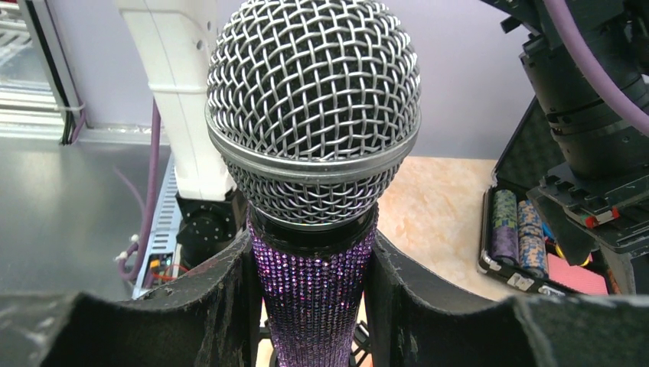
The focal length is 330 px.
**Question:** Tell me whether pixel (x=383, y=244) is closer to the camera than pixel (x=269, y=26). (Y/N)
**Answer:** N.

**Question:** Less than 200 millimetres between the lens and pixel (x=381, y=267)? (Y/N)
**Answer:** Y.

**Question:** How much is the distance from pixel (x=553, y=217) to pixel (x=253, y=344)?
**Answer:** 302 millimetres.

**Question:** Could you estimate how far pixel (x=253, y=344) is from the camera?
**Answer:** 111 millimetres.

**Question:** Compute the norm of the vector from pixel (x=235, y=298) to pixel (x=383, y=244).
**Answer:** 54 millimetres.

**Question:** In this picture, how far from the camera is pixel (x=553, y=217)?
**Answer:** 301 millimetres.

**Question:** How far back from the lens is pixel (x=28, y=200)?
**Answer:** 467 millimetres.

**Question:** From the camera, how far is pixel (x=235, y=298)?
**Answer:** 86 millimetres.

